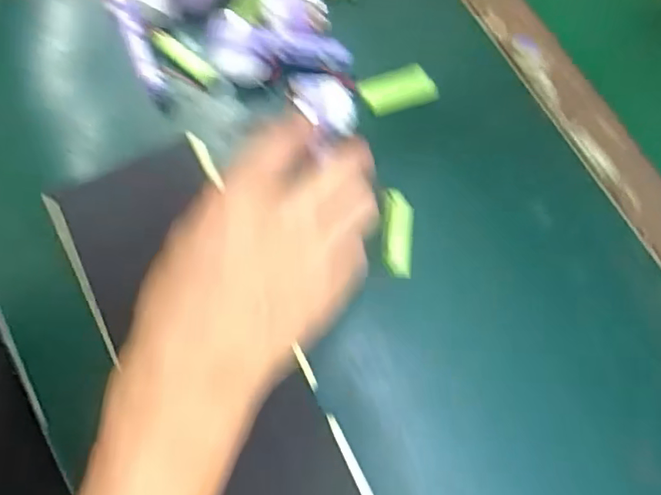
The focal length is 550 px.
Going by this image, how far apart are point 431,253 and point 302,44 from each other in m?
0.176

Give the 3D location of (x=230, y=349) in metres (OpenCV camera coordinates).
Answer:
(-0.045, 0.046, 0.253)

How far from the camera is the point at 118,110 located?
40.9 centimetres

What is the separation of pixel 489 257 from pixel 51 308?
30.0 cm

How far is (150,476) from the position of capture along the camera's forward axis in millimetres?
241

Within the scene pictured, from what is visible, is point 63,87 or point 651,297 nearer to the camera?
point 651,297

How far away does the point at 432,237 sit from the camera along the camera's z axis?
40.3cm

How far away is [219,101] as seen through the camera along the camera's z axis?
41.5cm

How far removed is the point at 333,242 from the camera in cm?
27.2

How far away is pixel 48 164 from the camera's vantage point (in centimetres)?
39.7

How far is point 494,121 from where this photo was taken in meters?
0.398

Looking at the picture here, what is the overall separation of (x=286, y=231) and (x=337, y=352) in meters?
0.171

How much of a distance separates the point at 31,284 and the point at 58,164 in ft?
0.284

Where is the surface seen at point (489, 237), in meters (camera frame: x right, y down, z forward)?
(0.117, -0.007, 0.395)

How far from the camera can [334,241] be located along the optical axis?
27.2cm

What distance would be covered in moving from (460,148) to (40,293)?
0.303 metres

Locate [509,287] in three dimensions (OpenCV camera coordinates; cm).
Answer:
(13.0, 2.9, 39.1)

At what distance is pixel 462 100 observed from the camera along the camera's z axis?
0.403m

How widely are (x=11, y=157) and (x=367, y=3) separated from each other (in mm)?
283
